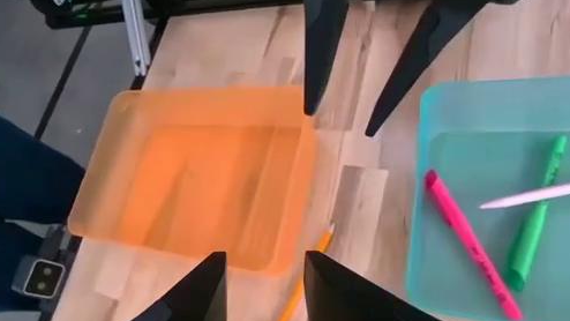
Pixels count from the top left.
After rotating the image 180 degrees, would the pale pink-white pen @ <531, 195> be shown higher than the green pen @ <523, 249>? Return JSON.
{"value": "no"}

If the right side of the image is trimmed away right up to the gripper, is the pale pink-white pen @ <531, 195> removed? Return JSON.
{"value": "yes"}

Would swinging the camera right bring the pale pink-white pen @ <531, 195> closer to the middle of the image? Return JSON.
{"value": "yes"}

Suppose the photo is turned upside down. Does the green pen @ <523, 249> end up nearer the top than the pale pink-white pen @ <531, 195>? Return JSON.
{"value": "yes"}

